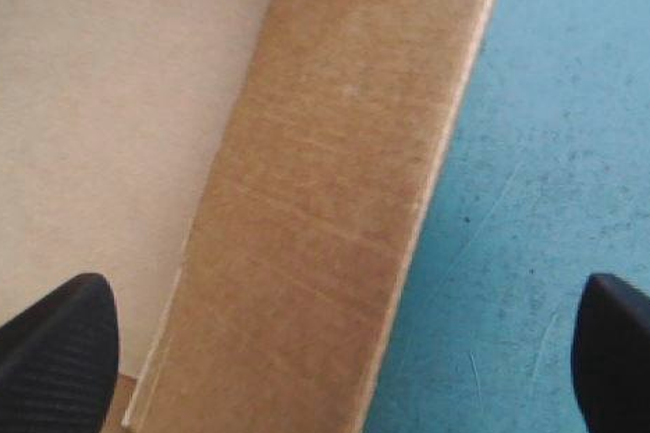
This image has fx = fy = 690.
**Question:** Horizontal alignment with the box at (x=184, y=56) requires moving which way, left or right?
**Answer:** left

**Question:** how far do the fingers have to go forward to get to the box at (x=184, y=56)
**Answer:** 18 centimeters

